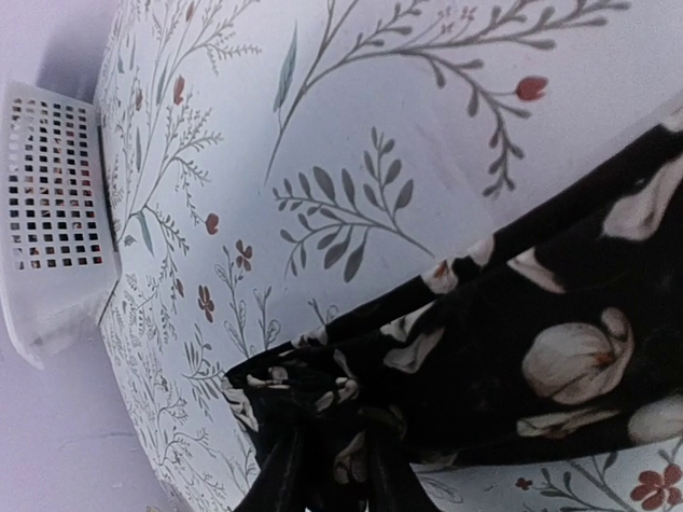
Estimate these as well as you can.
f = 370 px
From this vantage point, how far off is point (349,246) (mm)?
96 millimeters
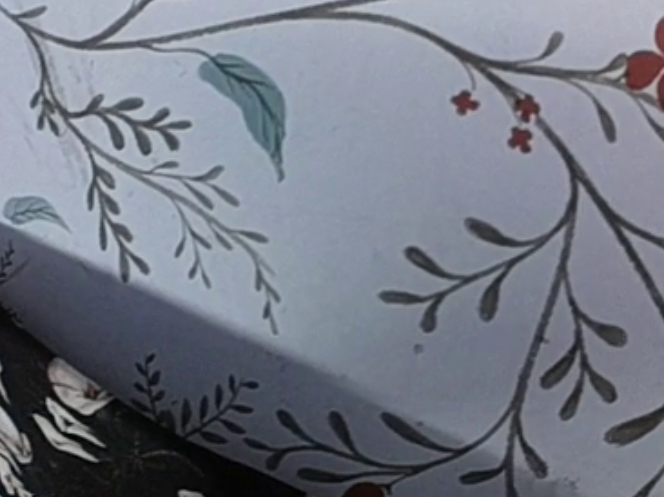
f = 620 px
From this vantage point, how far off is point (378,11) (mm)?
99 millimeters
